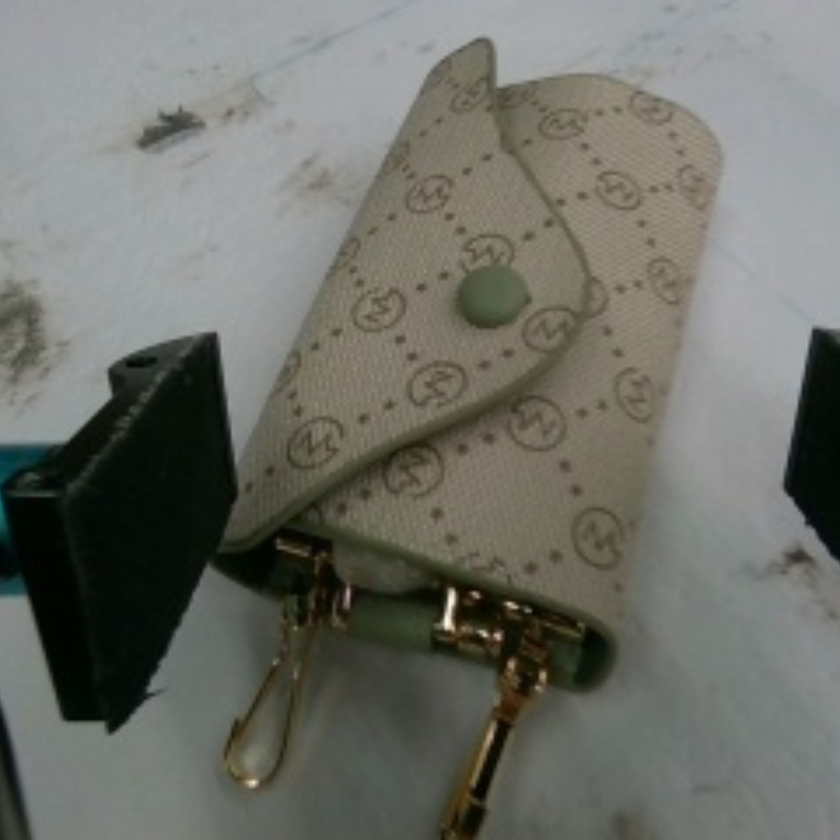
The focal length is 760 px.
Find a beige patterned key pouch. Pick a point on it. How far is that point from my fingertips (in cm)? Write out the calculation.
Where the fingertips would meet: pixel (510, 463), depth ≈ 11.2 cm
Beige patterned key pouch: pixel (449, 456), depth ≈ 10.4 cm
Forward = object depth − fingertip depth = 10.4 − 11.2 = -0.8 cm
Right of the fingertips ≈ -0.9 cm
Down from the fingertips ≈ -0.1 cm
Straight-line distance = √(forward² + right² + down²) = √((-0.8)² + (-0.9)² + (-0.1)²) = 1.2 cm
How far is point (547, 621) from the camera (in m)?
0.105
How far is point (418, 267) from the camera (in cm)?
11.9
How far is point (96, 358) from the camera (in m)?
0.151
